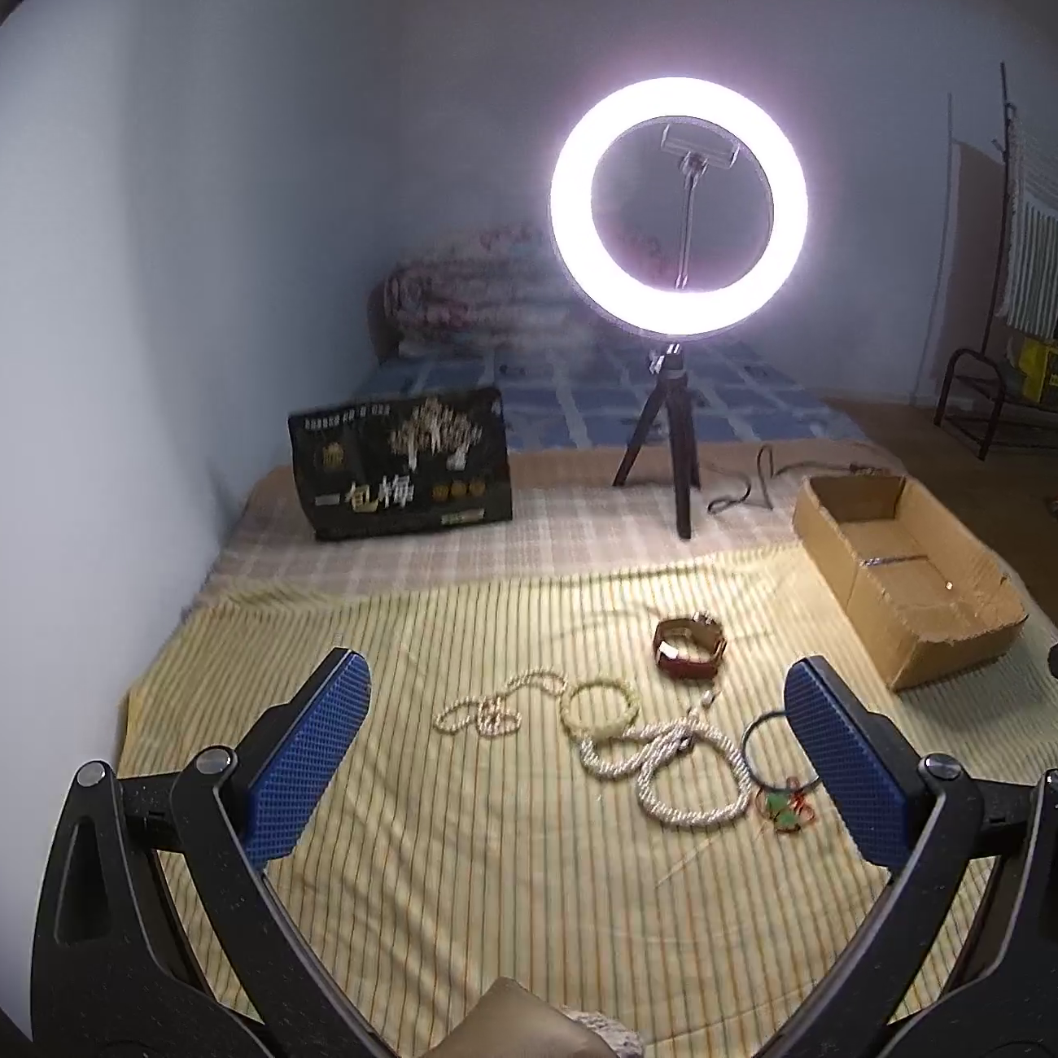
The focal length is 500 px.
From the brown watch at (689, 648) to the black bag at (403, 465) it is 0.341 m.
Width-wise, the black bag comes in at 0.147 m.
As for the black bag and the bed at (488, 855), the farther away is the black bag.
